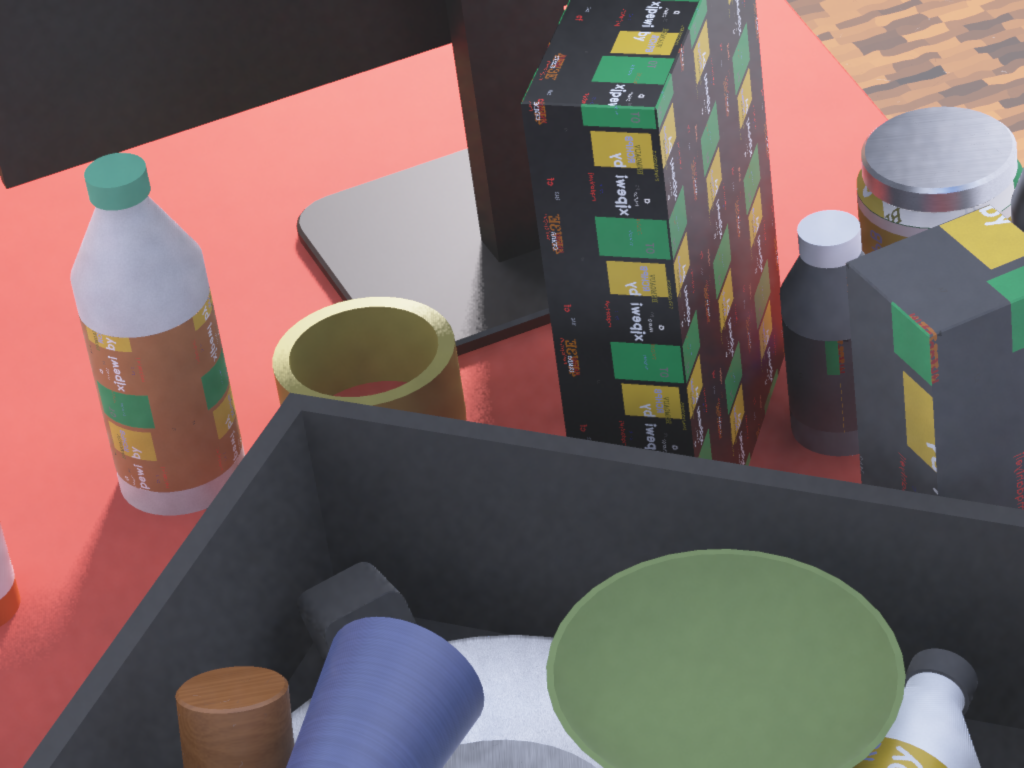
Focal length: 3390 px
Q: Distance from the point at column 163, row 659 to the point at column 777, row 417? (in metres)
A: About 0.39 m
Q: Find the depth of the bottle seen at column 153, row 346. (in metres)
A: About 1.63 m
Q: Depth of the monitor seen at column 279, row 49 from the viewer? (in metres)
A: About 1.73 m
Q: Compute the norm of the vector from the box seen at column 658, row 224 to the point at column 826, row 719. (in metres)
A: About 0.23 m
